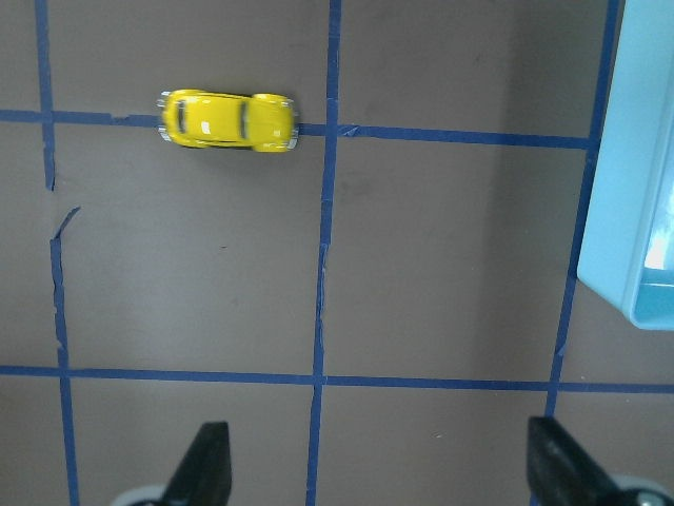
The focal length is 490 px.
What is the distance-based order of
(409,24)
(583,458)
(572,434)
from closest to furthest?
1. (583,458)
2. (409,24)
3. (572,434)

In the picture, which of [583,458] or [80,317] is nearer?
[583,458]

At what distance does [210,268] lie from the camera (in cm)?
45.7

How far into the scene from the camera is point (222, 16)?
411 mm

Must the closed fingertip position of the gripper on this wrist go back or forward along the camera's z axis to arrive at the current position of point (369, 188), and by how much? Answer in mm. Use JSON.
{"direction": "forward", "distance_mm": 285}

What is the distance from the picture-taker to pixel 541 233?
0.46 meters

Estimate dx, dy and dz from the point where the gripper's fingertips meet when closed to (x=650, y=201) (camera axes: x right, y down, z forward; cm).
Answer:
(21.9, -9.6, 20.2)

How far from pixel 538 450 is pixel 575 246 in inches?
14.70

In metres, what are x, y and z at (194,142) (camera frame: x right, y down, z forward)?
(-0.122, -0.093, 0.414)

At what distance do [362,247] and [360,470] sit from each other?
9.40 inches

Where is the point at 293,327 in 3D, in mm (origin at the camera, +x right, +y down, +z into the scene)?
(-44, 72, 473)

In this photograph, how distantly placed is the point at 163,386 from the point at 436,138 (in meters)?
0.35

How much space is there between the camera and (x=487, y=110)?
43.3 centimetres

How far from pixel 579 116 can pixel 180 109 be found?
0.35 m

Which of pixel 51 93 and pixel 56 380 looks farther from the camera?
pixel 56 380

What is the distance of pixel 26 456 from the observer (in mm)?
495

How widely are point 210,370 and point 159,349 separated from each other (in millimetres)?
52

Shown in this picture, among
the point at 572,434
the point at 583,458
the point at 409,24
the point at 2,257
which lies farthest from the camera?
the point at 572,434

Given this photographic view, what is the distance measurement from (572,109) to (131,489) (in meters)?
0.57

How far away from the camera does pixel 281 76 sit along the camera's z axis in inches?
16.66

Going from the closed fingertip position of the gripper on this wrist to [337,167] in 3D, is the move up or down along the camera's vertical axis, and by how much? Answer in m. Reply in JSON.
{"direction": "up", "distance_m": 0.135}

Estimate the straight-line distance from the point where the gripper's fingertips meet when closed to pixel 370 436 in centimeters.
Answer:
36.7

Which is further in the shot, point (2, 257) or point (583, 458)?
point (2, 257)

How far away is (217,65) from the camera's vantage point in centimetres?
42.0

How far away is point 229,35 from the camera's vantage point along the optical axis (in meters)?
0.41

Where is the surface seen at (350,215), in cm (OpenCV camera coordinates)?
(1.0, -3.4, 45.1)

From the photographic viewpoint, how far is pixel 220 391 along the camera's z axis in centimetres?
48.6
